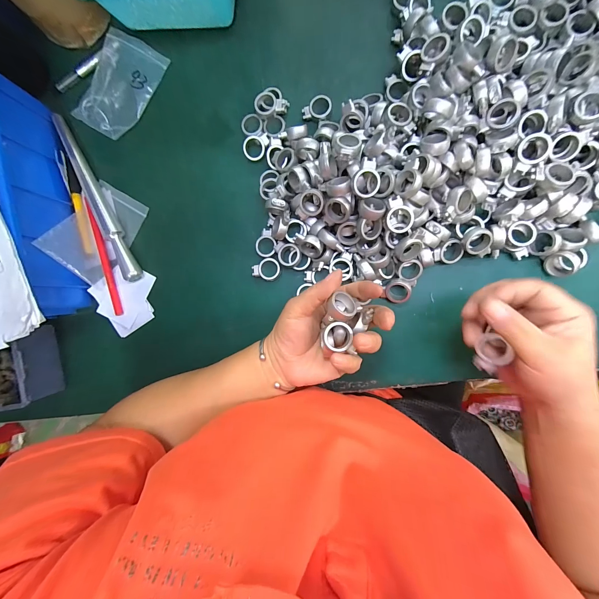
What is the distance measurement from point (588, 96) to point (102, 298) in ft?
1.818

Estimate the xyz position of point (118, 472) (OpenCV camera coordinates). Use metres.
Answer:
(-0.117, 0.112, 0.174)

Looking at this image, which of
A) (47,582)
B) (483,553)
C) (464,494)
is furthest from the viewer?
(464,494)

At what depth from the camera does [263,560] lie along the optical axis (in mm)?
132

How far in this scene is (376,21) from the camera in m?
0.305

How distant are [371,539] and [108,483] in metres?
0.159

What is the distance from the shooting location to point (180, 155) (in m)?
0.340

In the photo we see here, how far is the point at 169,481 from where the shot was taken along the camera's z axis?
15.4 cm

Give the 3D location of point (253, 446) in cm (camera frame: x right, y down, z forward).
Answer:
(-3.2, 10.3, 19.0)

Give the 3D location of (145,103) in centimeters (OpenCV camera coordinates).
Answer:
(-19.2, -24.4, 33.6)

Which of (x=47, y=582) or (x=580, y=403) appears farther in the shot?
(x=580, y=403)

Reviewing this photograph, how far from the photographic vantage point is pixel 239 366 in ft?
0.855

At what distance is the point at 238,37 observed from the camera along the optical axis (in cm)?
32.4

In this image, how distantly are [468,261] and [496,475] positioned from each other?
0.829 ft

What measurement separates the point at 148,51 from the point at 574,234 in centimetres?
52.3

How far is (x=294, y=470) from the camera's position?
0.570 ft

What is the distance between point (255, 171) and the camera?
12.61 inches

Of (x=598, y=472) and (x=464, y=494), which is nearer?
(x=464, y=494)

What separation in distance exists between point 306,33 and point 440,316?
1.196ft

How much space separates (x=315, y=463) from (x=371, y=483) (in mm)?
41

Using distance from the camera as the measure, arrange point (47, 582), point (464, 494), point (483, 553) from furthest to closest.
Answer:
point (464, 494), point (483, 553), point (47, 582)

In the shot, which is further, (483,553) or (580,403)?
(580,403)

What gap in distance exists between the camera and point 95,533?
0.135 metres
